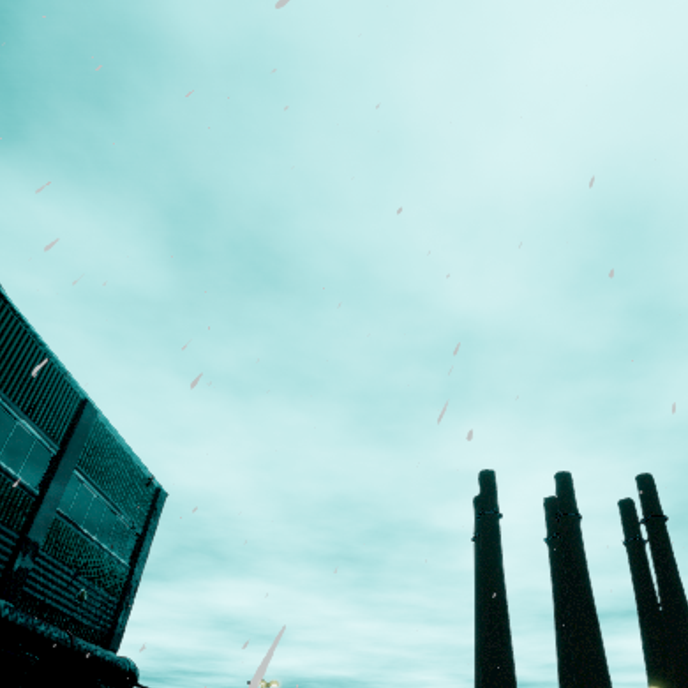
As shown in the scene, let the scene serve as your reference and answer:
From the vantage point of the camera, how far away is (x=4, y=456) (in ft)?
65.0

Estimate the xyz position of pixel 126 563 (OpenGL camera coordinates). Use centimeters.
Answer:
(-970, -1015, -2691)

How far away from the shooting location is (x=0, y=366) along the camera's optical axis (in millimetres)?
19507

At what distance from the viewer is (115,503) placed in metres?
26.1

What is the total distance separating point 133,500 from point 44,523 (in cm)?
651

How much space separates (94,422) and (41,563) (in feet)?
18.4

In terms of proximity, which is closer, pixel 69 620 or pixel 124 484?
pixel 69 620

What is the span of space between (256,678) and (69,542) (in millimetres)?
23968

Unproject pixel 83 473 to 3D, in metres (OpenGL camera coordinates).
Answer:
(-10.06, -5.26, -23.79)

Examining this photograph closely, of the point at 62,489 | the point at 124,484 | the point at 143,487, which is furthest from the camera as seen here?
the point at 143,487

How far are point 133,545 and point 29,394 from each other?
10.6m

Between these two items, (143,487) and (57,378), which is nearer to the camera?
(57,378)

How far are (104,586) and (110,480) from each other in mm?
4473

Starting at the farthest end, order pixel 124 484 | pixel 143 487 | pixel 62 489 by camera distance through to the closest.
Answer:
pixel 143 487, pixel 124 484, pixel 62 489

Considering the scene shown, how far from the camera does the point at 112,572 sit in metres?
25.8

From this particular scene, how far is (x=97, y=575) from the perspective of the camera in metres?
24.7

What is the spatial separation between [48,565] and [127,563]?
20.1ft

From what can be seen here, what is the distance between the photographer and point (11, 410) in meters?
19.9

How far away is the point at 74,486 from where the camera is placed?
76.9ft

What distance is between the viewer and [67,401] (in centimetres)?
2283

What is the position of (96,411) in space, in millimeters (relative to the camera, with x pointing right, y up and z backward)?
(-9733, -2864, -24240)

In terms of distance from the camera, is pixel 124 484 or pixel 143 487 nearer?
pixel 124 484

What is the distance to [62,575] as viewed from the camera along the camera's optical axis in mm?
22457
